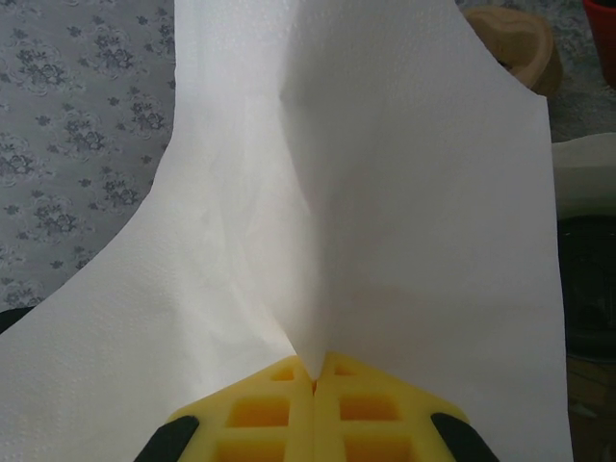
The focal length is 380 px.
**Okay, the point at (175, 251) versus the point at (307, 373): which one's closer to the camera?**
The point at (307, 373), I think.

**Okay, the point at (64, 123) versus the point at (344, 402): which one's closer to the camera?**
The point at (344, 402), I think.

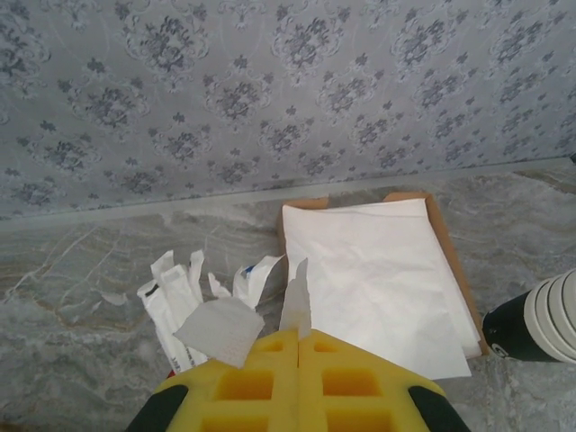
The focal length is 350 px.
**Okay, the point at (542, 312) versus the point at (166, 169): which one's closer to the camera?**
The point at (542, 312), I think.

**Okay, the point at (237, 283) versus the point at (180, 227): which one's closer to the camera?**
The point at (237, 283), I think.

